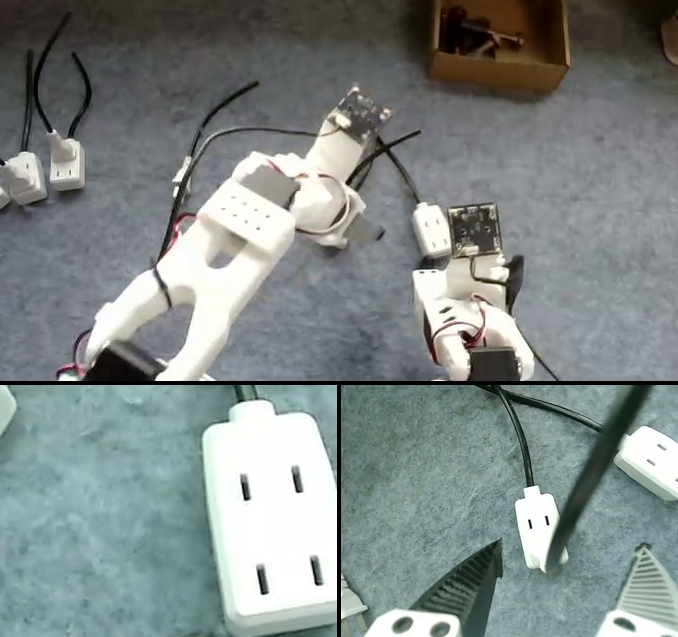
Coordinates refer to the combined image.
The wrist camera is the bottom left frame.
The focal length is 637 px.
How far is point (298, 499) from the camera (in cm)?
14.4
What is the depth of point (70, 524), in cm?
16.2
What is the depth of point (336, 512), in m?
0.14
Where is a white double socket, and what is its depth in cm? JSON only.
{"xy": [279, 522], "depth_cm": 14.2}
